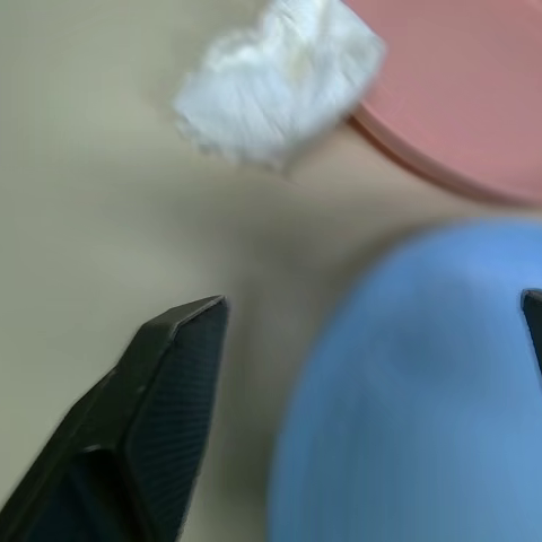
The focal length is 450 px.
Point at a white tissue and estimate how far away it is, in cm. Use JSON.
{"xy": [273, 85], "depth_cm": 15.2}
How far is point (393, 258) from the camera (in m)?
0.17
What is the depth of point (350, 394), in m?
0.14
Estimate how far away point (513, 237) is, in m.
0.18
